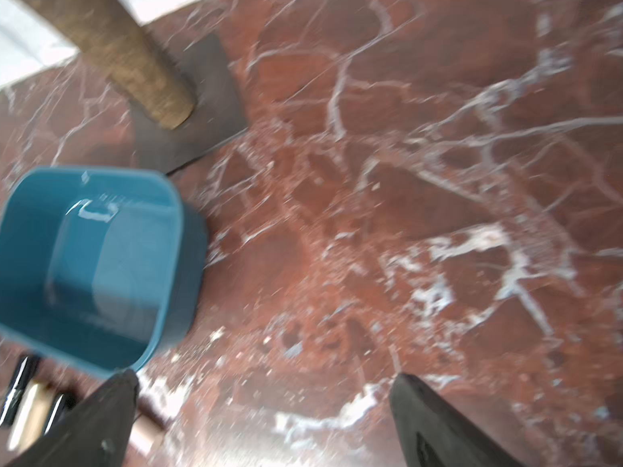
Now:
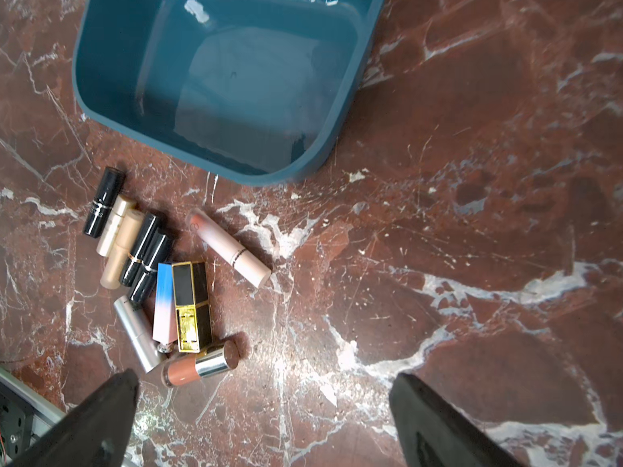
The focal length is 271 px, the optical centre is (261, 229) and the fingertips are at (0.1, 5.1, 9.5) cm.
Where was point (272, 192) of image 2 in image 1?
[158, 356]
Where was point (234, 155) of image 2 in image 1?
[126, 330]
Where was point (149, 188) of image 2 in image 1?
[61, 365]
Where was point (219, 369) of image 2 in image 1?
out of view
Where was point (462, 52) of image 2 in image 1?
[265, 236]
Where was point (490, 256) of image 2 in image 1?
[314, 388]
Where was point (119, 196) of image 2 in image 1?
[32, 378]
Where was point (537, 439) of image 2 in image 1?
out of view
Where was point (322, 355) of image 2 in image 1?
out of view
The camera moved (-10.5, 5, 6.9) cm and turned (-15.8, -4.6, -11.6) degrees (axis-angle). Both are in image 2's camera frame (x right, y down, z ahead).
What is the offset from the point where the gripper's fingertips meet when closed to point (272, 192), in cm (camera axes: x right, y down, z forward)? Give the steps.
Same point in image 1: (158, 356)
Lens distortion: small
Without the rotation = (158, 356) rotated by (15.8, 4.6, 11.6) degrees = (175, 253)
Parallax in x = 175 − 272 = -97 px
Pixels from centre = 175 − 261 = -86 px
Depth = (focal length × move right − pixels from centre × move ahead) / parallax = (271 × (-10.5) − (-86) × 6.9) / (-97) = (-2845.5 − (-593.4)) / (-97) = -2252.1 / (-97) = 23.2 cm
Right of the camera ≈ 0.9 cm
Down from the camera ≈ -3.0 cm
From the fingertips = (right, down, depth) − fingertips = (0.9, -3.0, 23.2) − (0.1, 5.1, 9.5) = (0.8, -8.1, 13.7) cm
Between the fingers? no
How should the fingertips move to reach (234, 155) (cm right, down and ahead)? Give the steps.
Same point in image 1: (126, 330)
Lens distortion: small
Without the rotation = (126, 330) rotated by (15.8, 4.6, 11.6) degrees = (149, 225)
Parallax in x = 149 − 234 = -85 px
Pixels from centre = 149 − 261 = -112 px
Depth = (focal length × move right − pixels from centre × move ahead) / parallax = (271 × (-10.5) − (-112) × 6.9) / (-85) = (-2845.5 − (-772.8)) / (-85) = -2072.7 / (-85) = 24.4 cm
Right of the camera ≈ -2.4 cm
Down from the camera ≈ -6.3 cm
From the fingertips = (right, down, depth) − fingertips = (-2.4, -6.3, 24.4) − (0.1, 5.1, 9.5) = (-2.5, -11.4, 14.9) cm
Between the fingers? no
